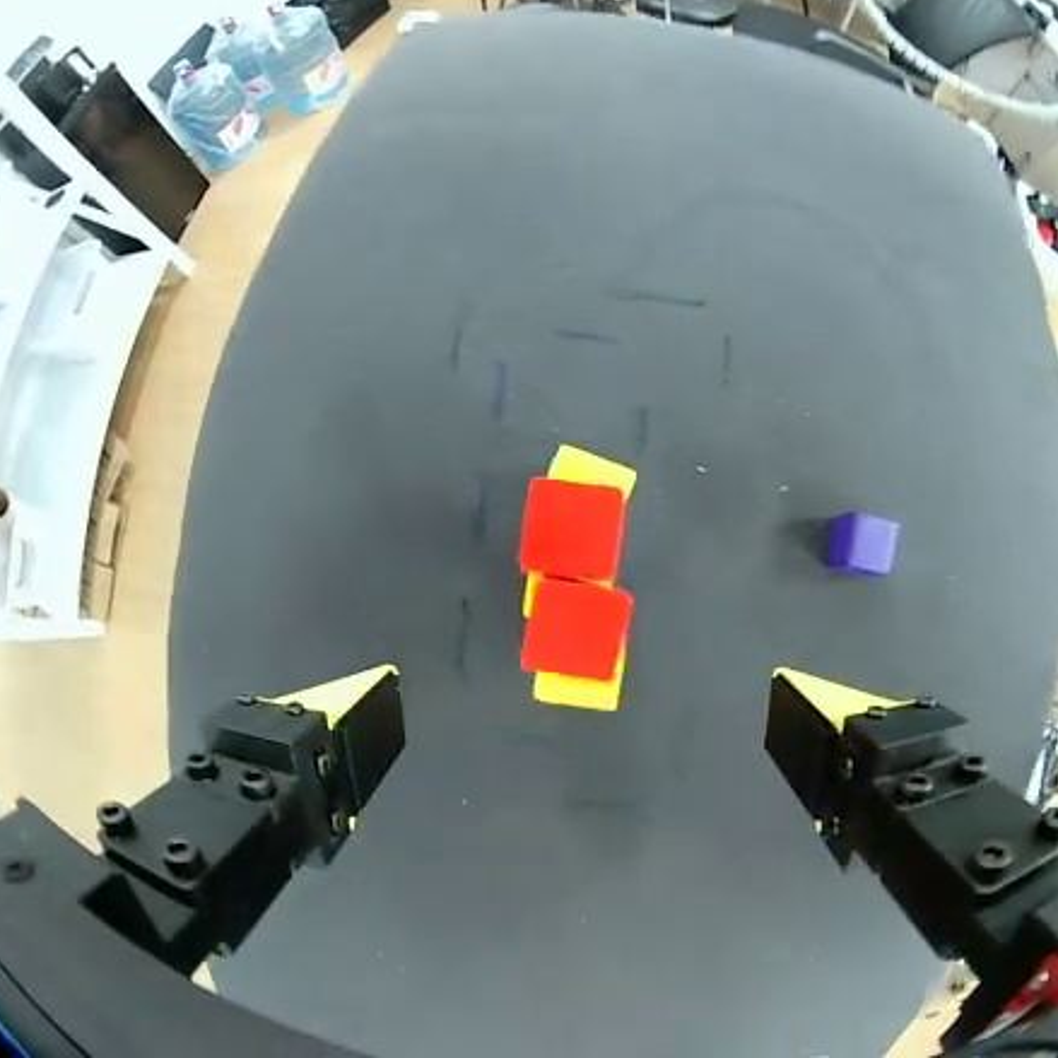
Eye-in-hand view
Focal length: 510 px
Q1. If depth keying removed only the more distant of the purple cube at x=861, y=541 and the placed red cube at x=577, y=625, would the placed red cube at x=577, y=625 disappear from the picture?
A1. No.

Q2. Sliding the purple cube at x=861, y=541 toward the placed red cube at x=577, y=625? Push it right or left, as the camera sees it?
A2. Left.

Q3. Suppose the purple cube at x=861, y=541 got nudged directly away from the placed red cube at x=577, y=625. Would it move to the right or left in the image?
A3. Right.

